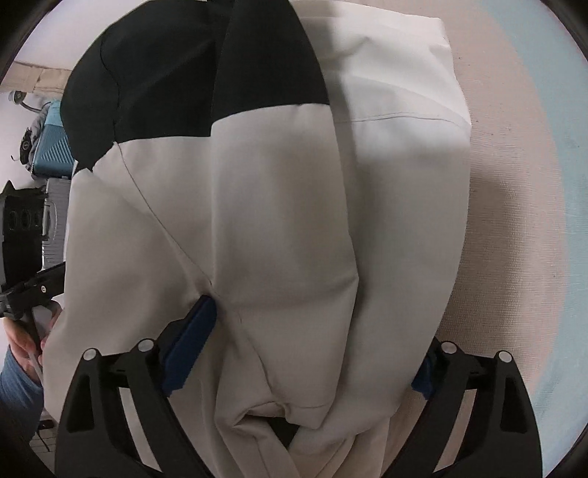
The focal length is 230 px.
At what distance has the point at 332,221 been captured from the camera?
82mm

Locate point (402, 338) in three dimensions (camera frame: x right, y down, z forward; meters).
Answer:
(0.040, 0.036, 0.074)

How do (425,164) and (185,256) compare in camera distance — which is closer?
(425,164)

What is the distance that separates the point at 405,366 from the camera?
7.1cm

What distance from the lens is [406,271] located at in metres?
0.077

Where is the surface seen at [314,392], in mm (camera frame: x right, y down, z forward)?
(7, 62, 81)

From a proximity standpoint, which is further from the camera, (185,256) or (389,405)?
(185,256)

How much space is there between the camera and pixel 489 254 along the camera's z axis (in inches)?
3.41

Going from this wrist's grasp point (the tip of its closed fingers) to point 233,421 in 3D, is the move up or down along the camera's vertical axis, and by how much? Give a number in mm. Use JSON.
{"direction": "down", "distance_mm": 53}

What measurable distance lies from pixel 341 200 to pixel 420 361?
0.069m

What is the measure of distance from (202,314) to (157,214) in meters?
0.059

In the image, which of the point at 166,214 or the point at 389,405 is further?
the point at 166,214

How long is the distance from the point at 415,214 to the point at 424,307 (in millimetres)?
35

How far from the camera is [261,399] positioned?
88 millimetres

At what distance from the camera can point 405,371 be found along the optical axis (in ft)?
0.234

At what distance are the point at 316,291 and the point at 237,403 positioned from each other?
71 mm

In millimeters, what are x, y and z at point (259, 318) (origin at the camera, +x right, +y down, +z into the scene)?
(-16, 32, 94)

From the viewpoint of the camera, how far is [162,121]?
0.106 metres

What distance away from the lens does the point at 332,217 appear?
0.082 m

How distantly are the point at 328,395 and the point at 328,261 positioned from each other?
58 mm

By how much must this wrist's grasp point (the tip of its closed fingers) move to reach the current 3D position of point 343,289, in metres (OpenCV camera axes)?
(0.016, -0.020, -0.046)

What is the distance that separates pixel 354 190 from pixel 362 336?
0.194ft

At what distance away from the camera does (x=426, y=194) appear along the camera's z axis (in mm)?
75

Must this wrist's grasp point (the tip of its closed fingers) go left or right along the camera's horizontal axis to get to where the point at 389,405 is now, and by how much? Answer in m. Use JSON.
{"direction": "right", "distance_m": 0.038}

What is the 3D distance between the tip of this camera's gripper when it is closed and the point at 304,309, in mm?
43
